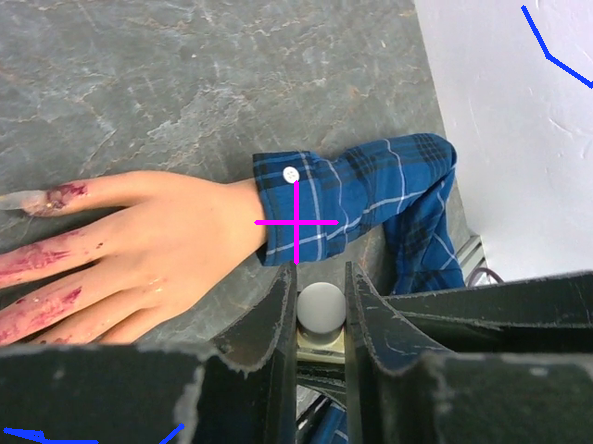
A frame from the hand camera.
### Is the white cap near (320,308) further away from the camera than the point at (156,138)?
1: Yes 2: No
2

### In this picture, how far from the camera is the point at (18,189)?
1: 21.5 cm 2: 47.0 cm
1

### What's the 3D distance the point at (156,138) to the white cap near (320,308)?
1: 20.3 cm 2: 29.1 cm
1

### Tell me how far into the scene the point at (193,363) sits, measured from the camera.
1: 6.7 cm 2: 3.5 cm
2

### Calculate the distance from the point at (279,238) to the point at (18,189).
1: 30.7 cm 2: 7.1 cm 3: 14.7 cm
3

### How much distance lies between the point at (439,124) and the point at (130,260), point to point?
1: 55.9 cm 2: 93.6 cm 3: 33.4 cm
1

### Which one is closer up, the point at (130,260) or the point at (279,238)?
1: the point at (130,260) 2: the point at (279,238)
1

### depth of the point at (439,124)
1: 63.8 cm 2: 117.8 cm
1

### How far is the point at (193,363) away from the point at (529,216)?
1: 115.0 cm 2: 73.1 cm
2

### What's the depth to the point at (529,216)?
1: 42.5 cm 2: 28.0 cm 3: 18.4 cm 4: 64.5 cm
4

